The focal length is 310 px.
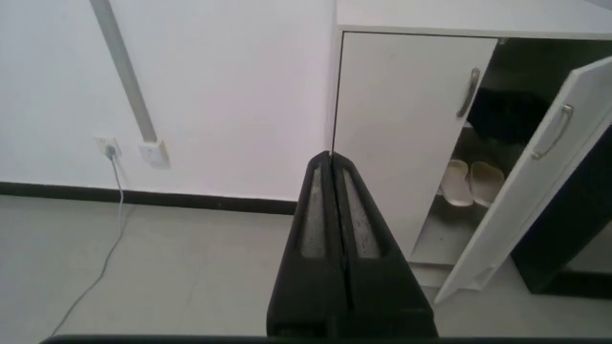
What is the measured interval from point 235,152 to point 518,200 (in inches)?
30.22

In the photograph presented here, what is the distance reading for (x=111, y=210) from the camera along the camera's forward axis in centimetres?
117.6

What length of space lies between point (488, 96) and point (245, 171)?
2.404 feet

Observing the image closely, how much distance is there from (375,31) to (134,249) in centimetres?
101.9

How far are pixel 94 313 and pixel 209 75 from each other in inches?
30.12

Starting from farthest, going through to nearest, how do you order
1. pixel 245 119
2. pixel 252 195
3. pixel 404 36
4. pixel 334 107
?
pixel 252 195, pixel 245 119, pixel 334 107, pixel 404 36

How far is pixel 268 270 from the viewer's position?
1.004 m

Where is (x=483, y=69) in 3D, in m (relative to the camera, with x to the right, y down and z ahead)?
(0.292, -0.177, 0.506)

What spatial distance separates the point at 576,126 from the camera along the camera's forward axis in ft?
1.625

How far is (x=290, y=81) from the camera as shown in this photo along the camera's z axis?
83.4cm

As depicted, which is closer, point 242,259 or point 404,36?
point 404,36

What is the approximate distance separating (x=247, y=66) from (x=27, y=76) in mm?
646

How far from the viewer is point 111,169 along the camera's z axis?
1097 millimetres

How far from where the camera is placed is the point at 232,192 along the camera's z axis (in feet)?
3.700

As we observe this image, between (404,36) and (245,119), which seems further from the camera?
(245,119)

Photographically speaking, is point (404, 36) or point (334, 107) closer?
point (404, 36)

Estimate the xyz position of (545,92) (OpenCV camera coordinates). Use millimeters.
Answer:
(542, -192, 693)

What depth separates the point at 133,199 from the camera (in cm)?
118.0

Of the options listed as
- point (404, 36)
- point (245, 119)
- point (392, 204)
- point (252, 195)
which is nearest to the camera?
point (404, 36)

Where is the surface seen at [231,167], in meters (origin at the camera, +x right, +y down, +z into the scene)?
(-0.247, -0.031, 1.050)

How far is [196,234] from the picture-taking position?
110.0cm

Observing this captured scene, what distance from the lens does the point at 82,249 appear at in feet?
3.451

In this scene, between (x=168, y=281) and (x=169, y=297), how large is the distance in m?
0.056
